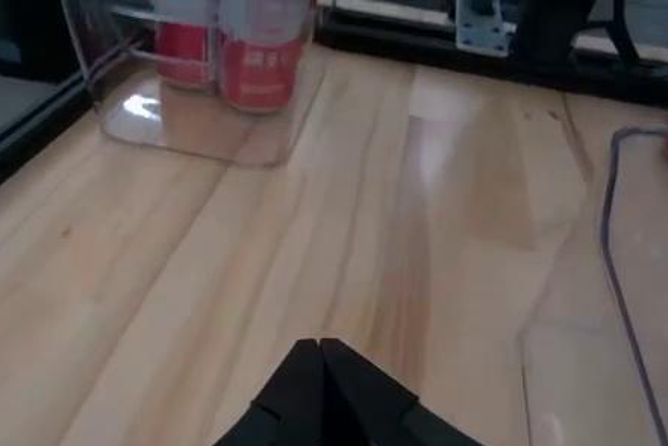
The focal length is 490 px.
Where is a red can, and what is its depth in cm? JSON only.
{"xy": [265, 29], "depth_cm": 35.3}
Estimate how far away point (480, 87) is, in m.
0.47
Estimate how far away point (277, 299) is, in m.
0.27
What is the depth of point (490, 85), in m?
0.48
